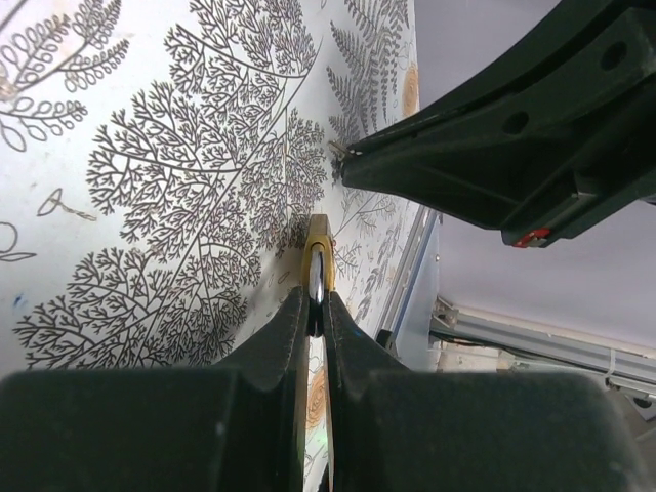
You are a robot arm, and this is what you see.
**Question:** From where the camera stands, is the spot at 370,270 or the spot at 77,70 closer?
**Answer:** The spot at 77,70.

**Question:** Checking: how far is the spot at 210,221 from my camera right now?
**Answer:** 0.121m.

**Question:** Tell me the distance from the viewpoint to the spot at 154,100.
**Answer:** 0.095m.

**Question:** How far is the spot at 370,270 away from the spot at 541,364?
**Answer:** 0.433m.

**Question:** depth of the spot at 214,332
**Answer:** 0.133m.

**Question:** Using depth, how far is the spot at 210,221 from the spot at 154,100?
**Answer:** 0.038m.

